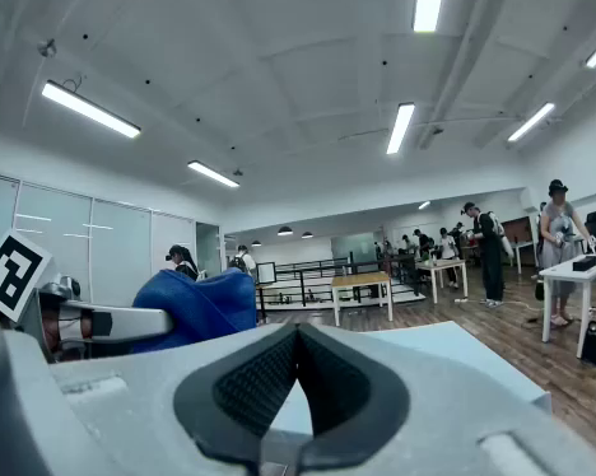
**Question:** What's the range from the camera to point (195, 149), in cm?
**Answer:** In this image, the depth of point (195, 149) is roughly 335 centimetres.

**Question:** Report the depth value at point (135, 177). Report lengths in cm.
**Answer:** Point (135, 177) lies at roughly 275 centimetres from the camera.

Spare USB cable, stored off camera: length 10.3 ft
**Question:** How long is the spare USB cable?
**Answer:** 10.3 ft

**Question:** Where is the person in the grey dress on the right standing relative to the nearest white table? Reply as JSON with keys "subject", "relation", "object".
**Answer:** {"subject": "person in grey dress", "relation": "next to", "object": "white table"}

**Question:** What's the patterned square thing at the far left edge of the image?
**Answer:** It's a black-and-white fiducial marker tag.

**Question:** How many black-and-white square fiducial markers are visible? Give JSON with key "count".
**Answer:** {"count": 1}

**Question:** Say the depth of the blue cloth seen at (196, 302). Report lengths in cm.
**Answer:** The blue cloth seen at (196, 302) lies at roughly 19 centimetres from the camera.

